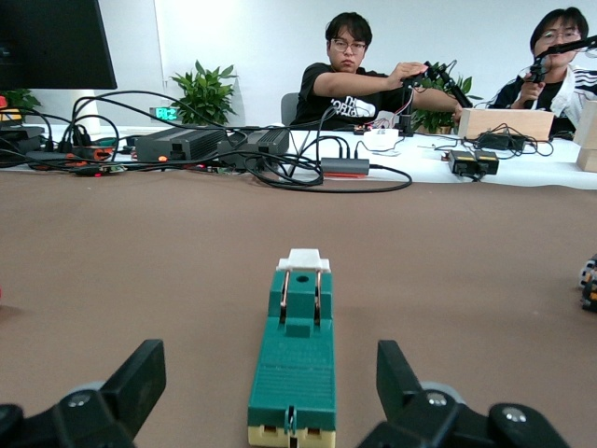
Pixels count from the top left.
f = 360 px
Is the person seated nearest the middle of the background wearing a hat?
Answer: No, that person is not wearing a hat.
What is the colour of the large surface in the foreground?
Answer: Brown
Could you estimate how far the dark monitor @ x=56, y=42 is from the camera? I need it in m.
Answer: about 0.750 m
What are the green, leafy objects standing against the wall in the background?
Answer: Potted plants
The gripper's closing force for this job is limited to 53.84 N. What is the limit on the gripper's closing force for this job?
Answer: The gripper's closing force is limited to 53.84 N.
